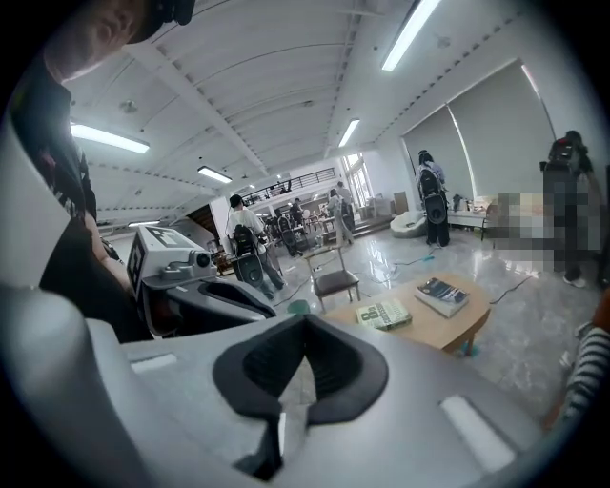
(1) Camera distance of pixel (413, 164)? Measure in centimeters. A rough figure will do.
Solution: about 318 cm
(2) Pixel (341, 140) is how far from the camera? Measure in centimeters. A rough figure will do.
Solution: about 299 cm
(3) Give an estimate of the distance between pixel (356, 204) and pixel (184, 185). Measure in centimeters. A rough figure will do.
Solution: about 545 cm
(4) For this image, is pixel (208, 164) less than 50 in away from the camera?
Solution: nope
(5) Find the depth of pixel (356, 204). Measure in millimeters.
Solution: about 5038 mm
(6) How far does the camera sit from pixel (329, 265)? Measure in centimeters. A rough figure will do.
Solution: about 290 cm
